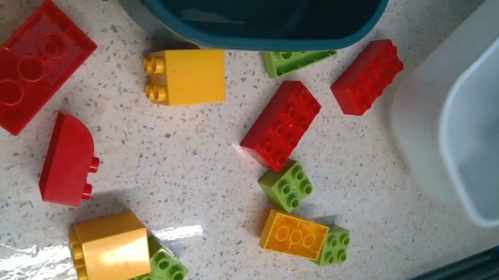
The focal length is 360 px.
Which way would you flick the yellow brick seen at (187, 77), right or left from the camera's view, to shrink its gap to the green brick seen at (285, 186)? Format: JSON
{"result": "right"}

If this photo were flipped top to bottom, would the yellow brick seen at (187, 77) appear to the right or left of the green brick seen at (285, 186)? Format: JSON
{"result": "left"}

